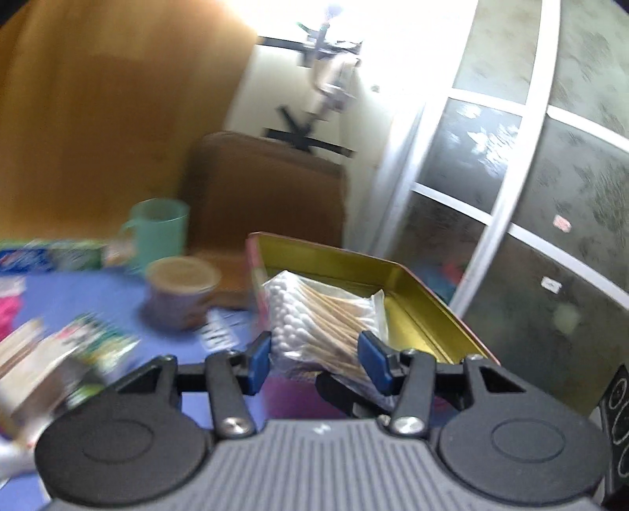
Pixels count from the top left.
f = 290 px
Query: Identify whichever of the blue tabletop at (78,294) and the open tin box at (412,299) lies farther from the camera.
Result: the open tin box
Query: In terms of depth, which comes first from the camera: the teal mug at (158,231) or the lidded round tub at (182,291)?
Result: the lidded round tub
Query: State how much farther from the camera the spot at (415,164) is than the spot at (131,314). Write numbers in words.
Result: forty centimetres
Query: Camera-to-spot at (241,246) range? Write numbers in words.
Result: fifty-two centimetres
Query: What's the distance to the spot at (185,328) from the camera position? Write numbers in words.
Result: thirty centimetres
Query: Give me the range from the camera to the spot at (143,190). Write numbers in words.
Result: forty centimetres
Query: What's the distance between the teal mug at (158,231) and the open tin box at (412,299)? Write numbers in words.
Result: forty-three centimetres
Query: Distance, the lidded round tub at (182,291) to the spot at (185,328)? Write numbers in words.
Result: five centimetres
